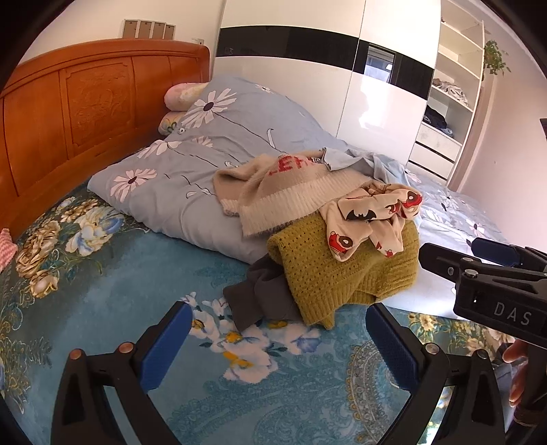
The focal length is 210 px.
Point x=271, y=404 has a depth from the camera of 220 mm.
The camera is separated from point x=290, y=150 by 790 mm.
Looking through the camera, point x=316, y=385 is about 246 mm away.
In camera coordinates, point x=441, y=223 has a depth of 600 mm.
From the lens, point x=349, y=212 is about 303 mm away.
Point x=248, y=224 appears at a camera distance of 360 mm.
Taking depth into account, point x=271, y=404 and point x=248, y=224 are 288 mm apart.
